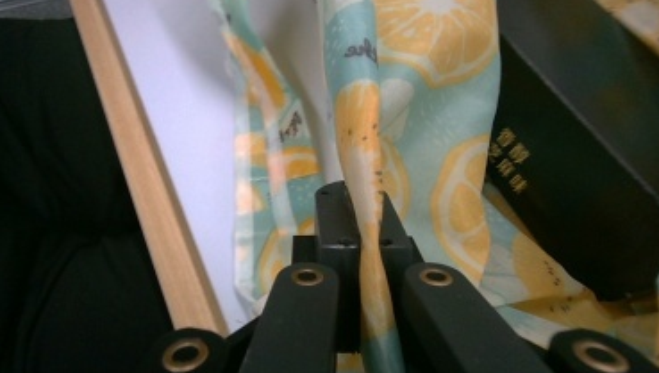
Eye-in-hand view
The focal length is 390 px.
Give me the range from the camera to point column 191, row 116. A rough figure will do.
18 cm.
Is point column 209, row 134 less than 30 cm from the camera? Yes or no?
Yes.
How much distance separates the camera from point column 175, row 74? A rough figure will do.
19 cm.
